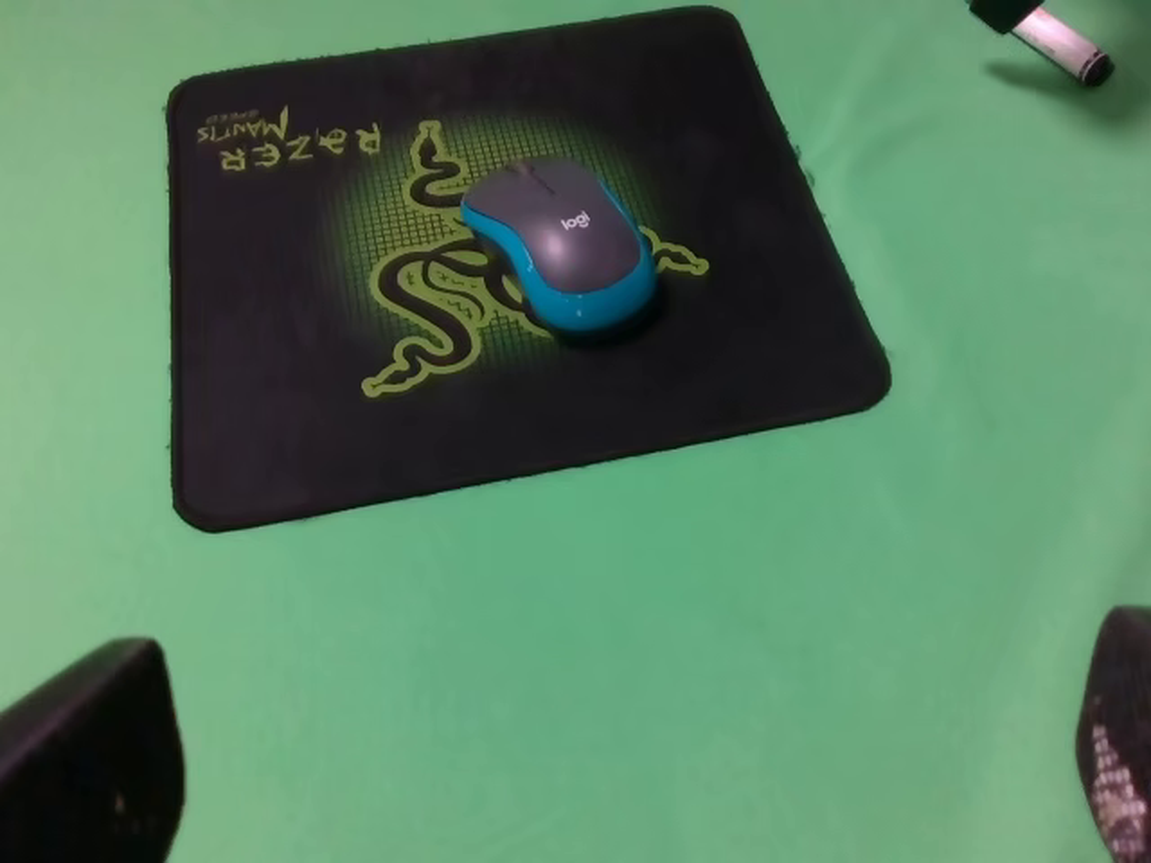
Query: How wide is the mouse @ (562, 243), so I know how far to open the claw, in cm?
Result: 5.1
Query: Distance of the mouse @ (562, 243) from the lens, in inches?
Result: 16.4
